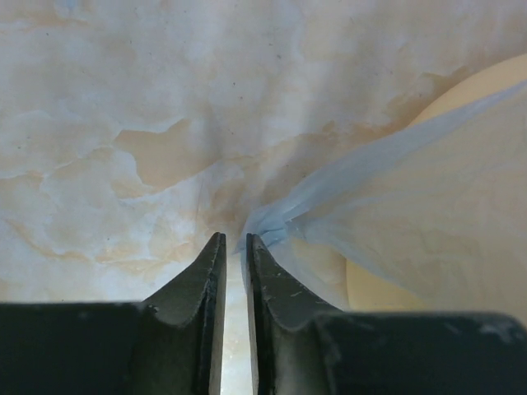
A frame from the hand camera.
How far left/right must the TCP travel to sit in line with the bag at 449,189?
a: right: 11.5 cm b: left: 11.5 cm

a

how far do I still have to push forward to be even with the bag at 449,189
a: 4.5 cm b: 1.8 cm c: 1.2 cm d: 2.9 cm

a

